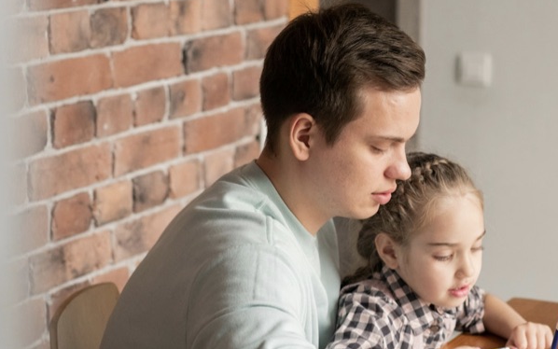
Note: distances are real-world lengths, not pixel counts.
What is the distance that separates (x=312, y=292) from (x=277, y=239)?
0.12 metres

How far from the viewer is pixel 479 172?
11.0ft

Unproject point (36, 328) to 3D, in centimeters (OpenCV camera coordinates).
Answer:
(-43, 28, 215)

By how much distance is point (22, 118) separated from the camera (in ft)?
6.73

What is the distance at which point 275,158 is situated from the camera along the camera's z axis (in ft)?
5.26

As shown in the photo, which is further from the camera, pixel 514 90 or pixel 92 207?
pixel 514 90

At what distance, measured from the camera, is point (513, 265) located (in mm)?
3355

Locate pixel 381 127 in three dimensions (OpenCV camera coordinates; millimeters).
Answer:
(135, -62, 1525)

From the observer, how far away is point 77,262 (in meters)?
2.27

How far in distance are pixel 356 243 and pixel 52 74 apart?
0.67m

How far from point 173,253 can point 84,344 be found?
312mm

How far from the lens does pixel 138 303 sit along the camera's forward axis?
1543mm

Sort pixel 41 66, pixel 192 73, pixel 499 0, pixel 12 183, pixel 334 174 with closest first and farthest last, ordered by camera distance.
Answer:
pixel 12 183 → pixel 334 174 → pixel 41 66 → pixel 192 73 → pixel 499 0

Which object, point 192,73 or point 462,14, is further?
point 462,14

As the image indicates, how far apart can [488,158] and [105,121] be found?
1411 mm

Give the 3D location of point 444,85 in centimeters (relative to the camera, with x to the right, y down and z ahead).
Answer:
(49, -26, 336)

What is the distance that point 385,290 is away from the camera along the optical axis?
1.75 metres

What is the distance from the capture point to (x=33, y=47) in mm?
2083

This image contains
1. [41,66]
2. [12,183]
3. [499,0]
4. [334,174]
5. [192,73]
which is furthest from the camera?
[499,0]

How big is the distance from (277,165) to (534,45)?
1819 millimetres

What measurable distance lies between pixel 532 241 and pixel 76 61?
1635 mm

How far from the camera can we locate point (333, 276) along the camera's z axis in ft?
5.95

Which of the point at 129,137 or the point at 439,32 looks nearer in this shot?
the point at 129,137
